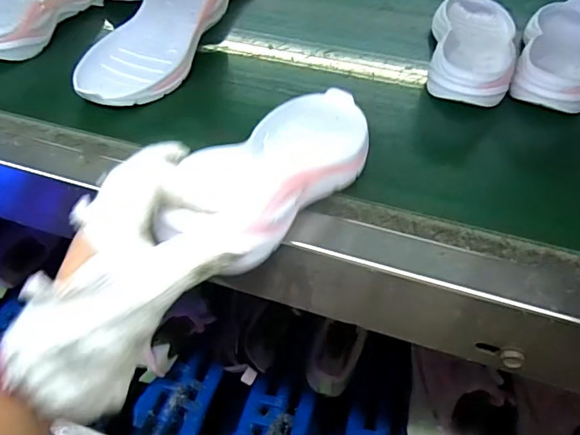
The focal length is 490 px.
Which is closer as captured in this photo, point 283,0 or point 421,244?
point 421,244

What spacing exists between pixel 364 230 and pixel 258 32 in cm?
36.2

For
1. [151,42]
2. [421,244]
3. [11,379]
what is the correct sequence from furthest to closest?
[151,42] > [421,244] > [11,379]

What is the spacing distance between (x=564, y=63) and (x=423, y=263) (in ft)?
1.10

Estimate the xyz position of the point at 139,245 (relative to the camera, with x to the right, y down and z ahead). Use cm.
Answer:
(-7.7, 1.4, 24.3)

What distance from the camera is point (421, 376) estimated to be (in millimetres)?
716

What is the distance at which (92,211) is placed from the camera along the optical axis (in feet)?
0.83

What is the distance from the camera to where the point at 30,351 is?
0.715 ft

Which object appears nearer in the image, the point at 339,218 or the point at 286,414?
the point at 339,218

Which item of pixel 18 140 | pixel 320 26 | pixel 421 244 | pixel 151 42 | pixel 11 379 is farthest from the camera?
pixel 320 26

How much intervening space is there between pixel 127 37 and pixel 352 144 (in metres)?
0.28

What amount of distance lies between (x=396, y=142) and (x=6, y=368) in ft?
1.18

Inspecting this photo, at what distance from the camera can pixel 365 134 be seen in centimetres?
41.7

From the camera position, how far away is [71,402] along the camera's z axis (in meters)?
0.22

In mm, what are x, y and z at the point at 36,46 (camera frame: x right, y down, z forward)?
(-279, -189, 517)

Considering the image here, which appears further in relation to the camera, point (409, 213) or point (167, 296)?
point (409, 213)

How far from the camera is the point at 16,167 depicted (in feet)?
1.25

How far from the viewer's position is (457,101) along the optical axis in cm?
50.1

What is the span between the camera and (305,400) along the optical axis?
71.2 cm

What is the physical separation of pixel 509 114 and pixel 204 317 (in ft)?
1.53

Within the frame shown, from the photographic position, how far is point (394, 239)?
0.37m

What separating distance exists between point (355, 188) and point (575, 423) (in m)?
0.50

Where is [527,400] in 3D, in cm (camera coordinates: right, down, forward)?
(32.1, 24.9, 70.0)
